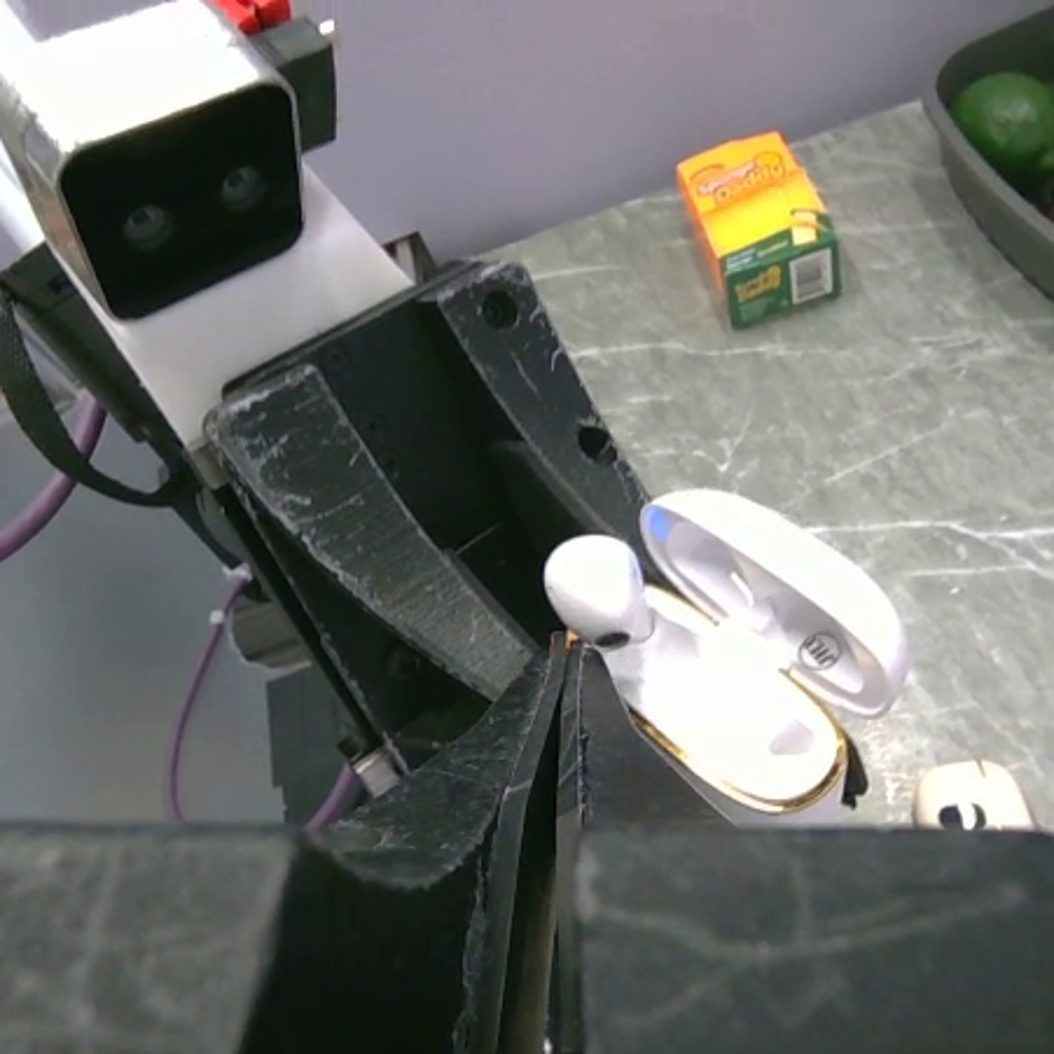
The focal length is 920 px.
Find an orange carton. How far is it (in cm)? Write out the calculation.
Pixel: (760, 220)
Edge pixels: (702, 250), (821, 203)
Apparent size = sqrt((821 - 702)^2 + (250 - 203)^2) = 128 px
True size ≈ 7.8 cm
Distance = focal length * true size / apparent size = 920 * 7.8 / 128 = 56.1 cm
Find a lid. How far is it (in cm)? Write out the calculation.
Pixel: (756, 571)
Edge pixels: (661, 498), (903, 682)
Apparent size = sqrt((903 - 661)^2 + (682 - 498)^2) = 304 px
True size ≈ 5.0 cm
Distance = focal length * true size / apparent size = 920 * 5.0 / 304 = 15.1 cm
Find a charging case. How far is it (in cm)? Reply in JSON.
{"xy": [777, 636], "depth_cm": 15.6}
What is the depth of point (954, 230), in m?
0.59
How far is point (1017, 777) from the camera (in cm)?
40.9
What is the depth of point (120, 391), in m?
0.23
